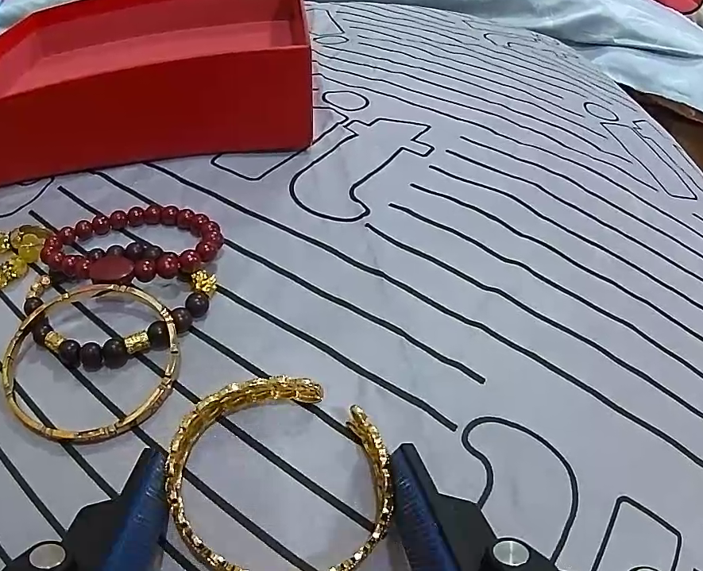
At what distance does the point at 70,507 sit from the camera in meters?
0.106

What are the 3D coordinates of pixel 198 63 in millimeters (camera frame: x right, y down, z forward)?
(-59, -93, 181)

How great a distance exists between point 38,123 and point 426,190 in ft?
0.579

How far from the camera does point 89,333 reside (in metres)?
0.147

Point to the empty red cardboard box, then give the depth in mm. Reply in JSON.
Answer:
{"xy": [119, 114], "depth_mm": 191}

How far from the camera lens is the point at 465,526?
82mm

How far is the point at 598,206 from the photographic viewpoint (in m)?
0.209

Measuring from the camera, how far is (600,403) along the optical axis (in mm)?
138

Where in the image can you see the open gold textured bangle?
(278, 488)

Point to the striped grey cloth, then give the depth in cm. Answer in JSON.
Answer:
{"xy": [556, 360], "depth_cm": 14.9}

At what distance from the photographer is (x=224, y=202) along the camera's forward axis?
0.195 m

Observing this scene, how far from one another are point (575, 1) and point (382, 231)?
542 mm

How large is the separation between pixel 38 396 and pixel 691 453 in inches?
8.32

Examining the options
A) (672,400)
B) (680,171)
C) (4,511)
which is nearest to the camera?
(4,511)

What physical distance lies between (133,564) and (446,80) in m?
0.304

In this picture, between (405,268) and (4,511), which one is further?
(405,268)

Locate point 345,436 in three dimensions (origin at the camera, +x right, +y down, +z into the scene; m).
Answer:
(-0.001, 0.041, 0.129)

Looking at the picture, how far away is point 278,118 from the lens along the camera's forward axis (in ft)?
0.681

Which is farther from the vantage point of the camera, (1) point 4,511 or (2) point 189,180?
(2) point 189,180

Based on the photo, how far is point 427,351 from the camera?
14.9 centimetres
